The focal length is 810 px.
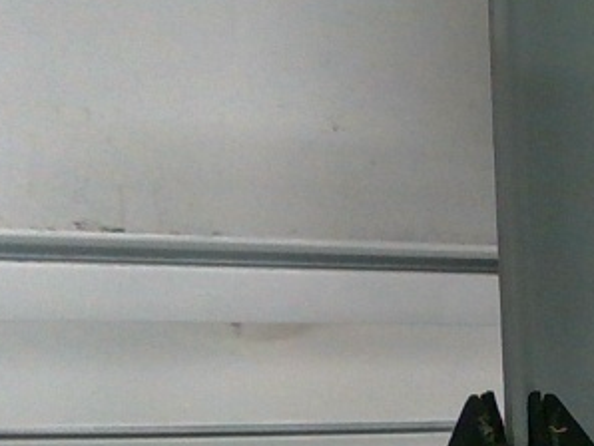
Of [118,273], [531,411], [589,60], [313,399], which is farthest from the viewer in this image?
[313,399]

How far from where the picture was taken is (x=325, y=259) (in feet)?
0.855

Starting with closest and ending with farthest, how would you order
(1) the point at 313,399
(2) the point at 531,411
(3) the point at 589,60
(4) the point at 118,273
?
(2) the point at 531,411
(3) the point at 589,60
(4) the point at 118,273
(1) the point at 313,399

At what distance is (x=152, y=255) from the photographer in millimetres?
259

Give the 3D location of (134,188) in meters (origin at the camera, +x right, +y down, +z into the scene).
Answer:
(-0.050, -0.011, 0.267)

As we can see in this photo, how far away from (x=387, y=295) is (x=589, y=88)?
0.158 m

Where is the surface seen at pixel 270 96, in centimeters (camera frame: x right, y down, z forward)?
(-0.8, -4.4, 28.3)

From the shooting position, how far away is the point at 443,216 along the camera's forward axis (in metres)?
0.265

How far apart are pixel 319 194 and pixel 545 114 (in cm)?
16.0

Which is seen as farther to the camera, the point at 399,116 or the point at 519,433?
the point at 399,116

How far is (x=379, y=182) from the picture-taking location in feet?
0.887

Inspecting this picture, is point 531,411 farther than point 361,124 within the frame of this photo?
No

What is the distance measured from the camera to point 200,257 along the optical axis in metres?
0.259

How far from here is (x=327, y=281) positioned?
0.263m

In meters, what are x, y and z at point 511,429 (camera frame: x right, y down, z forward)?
(0.025, 0.024, 0.092)

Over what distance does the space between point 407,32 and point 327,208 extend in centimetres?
7.9

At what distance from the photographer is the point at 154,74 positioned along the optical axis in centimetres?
28.5

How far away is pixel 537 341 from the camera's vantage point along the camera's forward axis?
0.330 ft

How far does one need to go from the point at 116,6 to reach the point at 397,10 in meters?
0.100

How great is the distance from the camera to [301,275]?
260 mm

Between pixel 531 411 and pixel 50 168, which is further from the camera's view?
pixel 50 168

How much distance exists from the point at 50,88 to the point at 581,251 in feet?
0.708

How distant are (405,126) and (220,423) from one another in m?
0.308
